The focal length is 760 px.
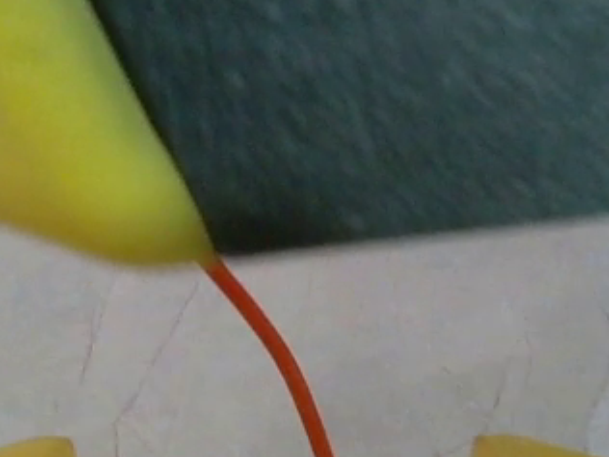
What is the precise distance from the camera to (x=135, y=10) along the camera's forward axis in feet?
0.096

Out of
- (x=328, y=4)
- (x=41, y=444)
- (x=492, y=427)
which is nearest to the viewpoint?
(x=328, y=4)

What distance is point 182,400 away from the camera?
20.8 centimetres

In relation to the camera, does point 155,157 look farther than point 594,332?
No

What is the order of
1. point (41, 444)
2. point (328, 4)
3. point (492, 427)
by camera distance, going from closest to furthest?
point (328, 4) → point (41, 444) → point (492, 427)

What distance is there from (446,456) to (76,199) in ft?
0.607

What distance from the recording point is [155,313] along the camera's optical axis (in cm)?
21.9

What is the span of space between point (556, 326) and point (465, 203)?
0.629 ft

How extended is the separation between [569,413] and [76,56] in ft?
0.667

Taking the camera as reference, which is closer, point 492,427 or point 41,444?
point 41,444

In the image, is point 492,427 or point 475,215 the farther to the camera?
point 492,427

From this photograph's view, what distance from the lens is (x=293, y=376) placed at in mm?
211

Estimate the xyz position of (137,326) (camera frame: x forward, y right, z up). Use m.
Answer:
(0.217, -0.048, -0.028)

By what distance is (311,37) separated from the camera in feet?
0.101

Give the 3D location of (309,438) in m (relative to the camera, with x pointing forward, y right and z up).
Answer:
(0.204, 0.001, -0.056)

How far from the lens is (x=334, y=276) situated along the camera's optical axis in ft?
0.737

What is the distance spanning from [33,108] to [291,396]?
0.607 feet

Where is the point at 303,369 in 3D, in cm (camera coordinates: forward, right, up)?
(21.2, 0.0, -3.9)

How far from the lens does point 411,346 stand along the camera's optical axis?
21.6cm

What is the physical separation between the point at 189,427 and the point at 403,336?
0.064m

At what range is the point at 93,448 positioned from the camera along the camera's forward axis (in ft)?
0.662

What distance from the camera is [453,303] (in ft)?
0.727

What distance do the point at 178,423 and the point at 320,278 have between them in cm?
5.7
